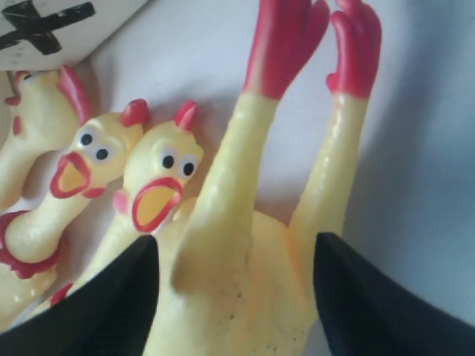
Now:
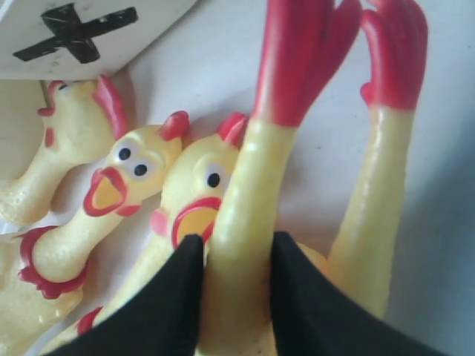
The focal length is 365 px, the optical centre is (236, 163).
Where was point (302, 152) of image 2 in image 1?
hidden
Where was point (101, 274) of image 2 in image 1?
[73, 255]
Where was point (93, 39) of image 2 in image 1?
[53, 32]
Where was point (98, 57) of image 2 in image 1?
[60, 49]
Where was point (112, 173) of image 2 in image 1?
[75, 158]
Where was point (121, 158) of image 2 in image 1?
[83, 143]
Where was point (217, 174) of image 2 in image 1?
[171, 156]
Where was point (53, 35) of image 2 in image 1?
[15, 29]
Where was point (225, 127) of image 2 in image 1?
[179, 114]
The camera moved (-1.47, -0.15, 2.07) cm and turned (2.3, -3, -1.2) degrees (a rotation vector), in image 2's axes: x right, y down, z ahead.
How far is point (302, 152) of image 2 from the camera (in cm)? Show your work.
Match in image 1: hidden, so can't triangulate
Depth by eye ~ 17.9 cm
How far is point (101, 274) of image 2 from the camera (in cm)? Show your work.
Match in image 1: (73, 255)
Lens distortion: small
With the camera's turn undone = (73, 255) rotated by (-2.3, 3, 1.2) degrees = (92, 265)
Shift in x = 92 - 101 = -9 px, too small to triangulate
Depth by eye ~ 29.0 cm
